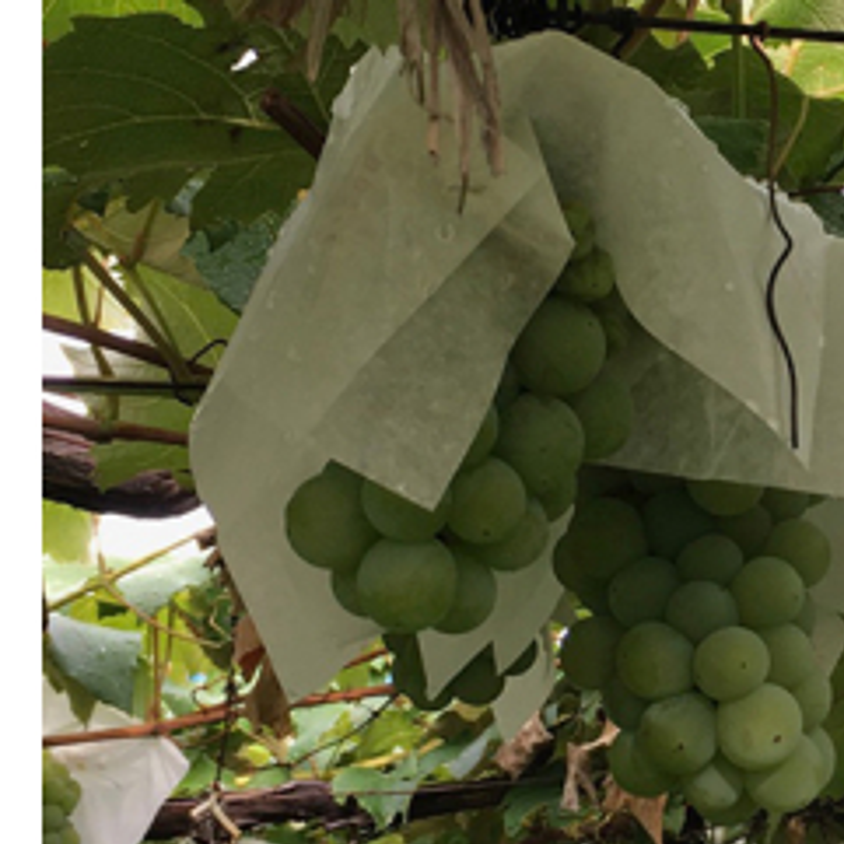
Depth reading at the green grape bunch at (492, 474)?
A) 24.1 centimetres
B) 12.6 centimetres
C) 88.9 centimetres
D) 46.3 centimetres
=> C)
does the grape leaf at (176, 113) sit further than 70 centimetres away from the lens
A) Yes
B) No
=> A)
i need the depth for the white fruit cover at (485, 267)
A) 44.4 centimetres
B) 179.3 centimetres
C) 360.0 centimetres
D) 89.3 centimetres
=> D)
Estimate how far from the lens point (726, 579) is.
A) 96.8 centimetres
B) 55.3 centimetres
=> A)
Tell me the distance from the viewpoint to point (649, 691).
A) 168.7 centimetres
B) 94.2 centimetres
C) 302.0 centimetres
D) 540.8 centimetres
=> B)
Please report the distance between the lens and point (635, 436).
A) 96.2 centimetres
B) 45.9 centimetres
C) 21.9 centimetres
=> A)
